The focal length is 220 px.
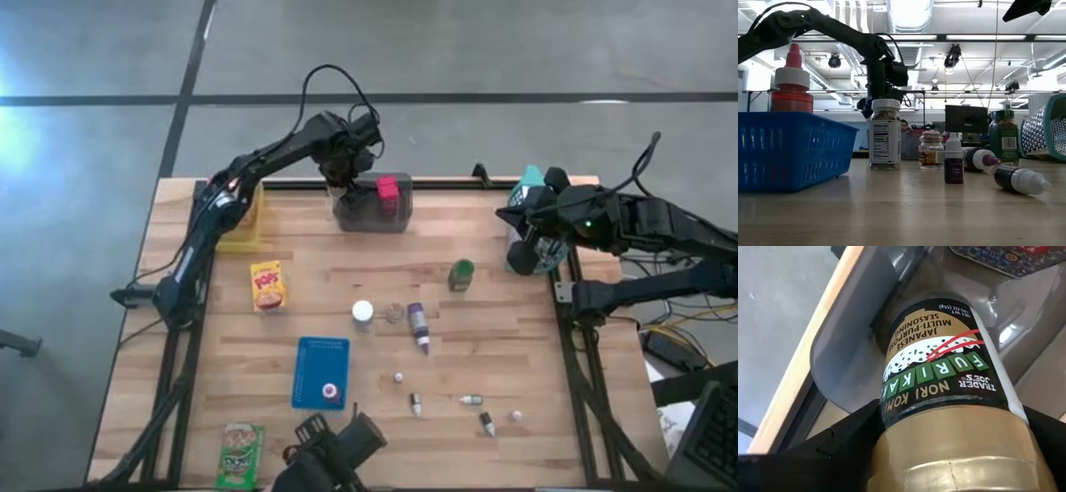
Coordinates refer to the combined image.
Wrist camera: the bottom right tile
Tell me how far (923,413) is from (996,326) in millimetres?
130

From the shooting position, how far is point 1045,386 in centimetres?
17.6

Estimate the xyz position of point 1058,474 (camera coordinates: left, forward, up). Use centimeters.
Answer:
(-5.0, 6.5, -3.4)

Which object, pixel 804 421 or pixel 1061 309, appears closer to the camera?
pixel 1061 309

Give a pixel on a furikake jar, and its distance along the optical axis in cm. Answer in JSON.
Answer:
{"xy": [940, 372], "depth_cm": 7.7}

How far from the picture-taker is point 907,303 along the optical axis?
12.9 cm

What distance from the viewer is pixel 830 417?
20.7 cm

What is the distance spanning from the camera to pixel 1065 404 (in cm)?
17.8

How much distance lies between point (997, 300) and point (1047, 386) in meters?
0.085

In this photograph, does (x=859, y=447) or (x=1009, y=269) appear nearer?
(x=859, y=447)

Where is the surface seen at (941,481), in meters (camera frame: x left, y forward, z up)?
(-0.010, 0.055, -0.029)

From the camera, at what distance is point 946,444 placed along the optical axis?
60mm

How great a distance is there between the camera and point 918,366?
0.273 feet

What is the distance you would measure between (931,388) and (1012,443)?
0.097 feet

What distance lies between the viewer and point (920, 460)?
0.198ft

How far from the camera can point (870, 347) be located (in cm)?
18.6

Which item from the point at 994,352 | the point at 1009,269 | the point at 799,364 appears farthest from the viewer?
the point at 799,364
